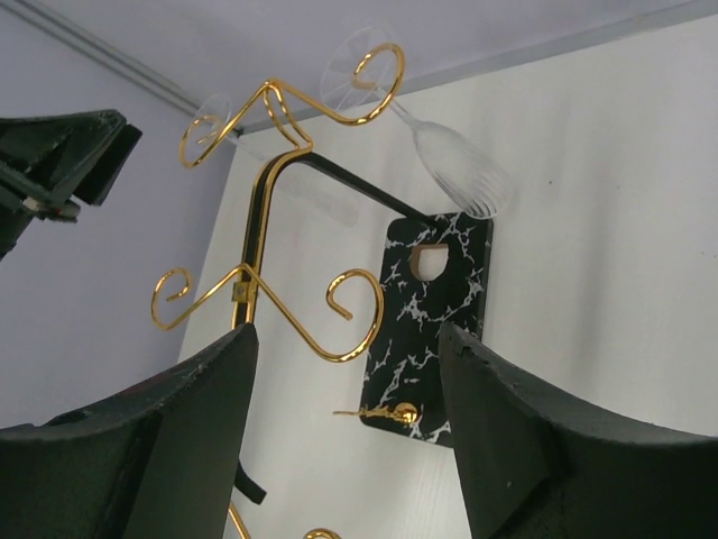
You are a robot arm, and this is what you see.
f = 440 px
Q: Please determine how far apart point 227,219 and point 48,186 are. I need it in mm.
A: 559 millimeters.
Q: What's the depth of point 79,219 in this frame? I need it in mm.
A: 768 millimeters.
Q: closer to camera: point 227,219 or point 568,227?
A: Point 568,227.
Q: Seen from the camera, which is farther off, point 16,165 or point 19,389?
A: Point 19,389.
Q: Judging from the image, how far is point 19,389 from point 16,165? I need it in mm.
A: 573 millimeters.
Q: distance camera point 534,177
I need it in mm.
A: 493 millimeters.
Q: Please report the distance between the lens and point 48,186. I need it in mm.
A: 321 millimeters.
